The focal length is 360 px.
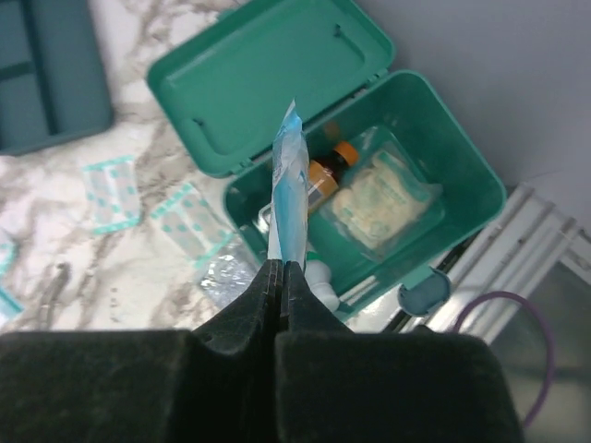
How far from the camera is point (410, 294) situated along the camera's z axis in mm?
318

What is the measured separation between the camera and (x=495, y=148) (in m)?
0.413

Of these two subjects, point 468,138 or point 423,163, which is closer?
point 468,138

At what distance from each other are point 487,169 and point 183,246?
33.7cm

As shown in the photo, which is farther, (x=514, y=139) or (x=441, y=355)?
(x=514, y=139)

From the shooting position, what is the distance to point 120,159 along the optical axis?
448mm

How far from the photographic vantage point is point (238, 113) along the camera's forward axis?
1.194 feet

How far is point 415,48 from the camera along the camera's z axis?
0.368 m

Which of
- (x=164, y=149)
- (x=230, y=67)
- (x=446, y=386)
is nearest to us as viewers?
(x=446, y=386)

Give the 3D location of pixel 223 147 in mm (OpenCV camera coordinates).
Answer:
(-74, -75, 354)

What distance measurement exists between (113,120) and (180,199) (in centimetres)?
13.2

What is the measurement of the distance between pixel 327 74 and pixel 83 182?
1.063 feet

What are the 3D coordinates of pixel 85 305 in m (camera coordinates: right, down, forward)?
(-0.259, 0.099, 0.436)

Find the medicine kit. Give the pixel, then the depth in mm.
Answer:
(461, 160), 342 mm

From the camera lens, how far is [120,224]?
44.2cm

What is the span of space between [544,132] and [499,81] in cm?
6.7

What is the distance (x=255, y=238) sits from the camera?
0.356 m

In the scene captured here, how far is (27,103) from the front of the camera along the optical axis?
1.490 ft

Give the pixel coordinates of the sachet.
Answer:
(288,184)
